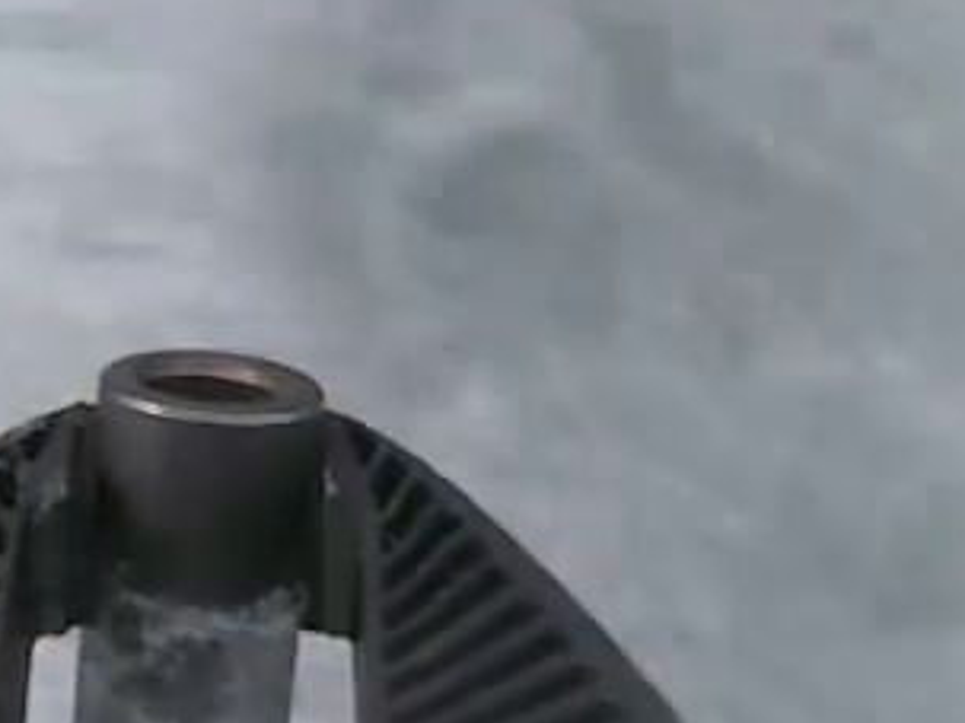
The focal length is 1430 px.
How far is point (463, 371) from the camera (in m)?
0.17
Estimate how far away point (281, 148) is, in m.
0.17
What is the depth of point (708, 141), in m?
0.17
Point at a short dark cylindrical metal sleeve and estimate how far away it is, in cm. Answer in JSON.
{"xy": [211, 437], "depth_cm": 11.3}
